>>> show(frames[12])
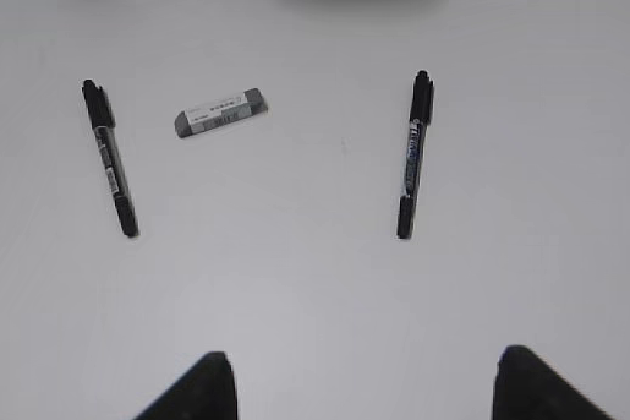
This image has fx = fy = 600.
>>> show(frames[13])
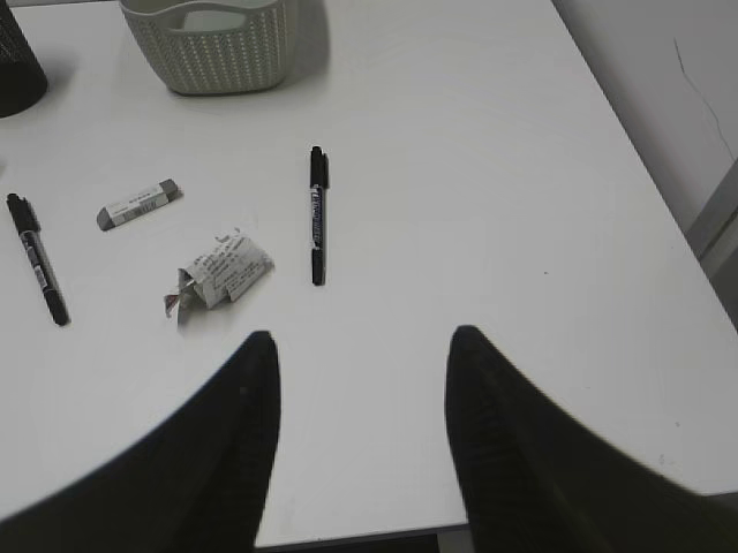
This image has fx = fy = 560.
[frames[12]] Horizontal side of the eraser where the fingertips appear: right
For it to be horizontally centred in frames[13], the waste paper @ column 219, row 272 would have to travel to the right.
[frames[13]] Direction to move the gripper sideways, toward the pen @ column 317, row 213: left.
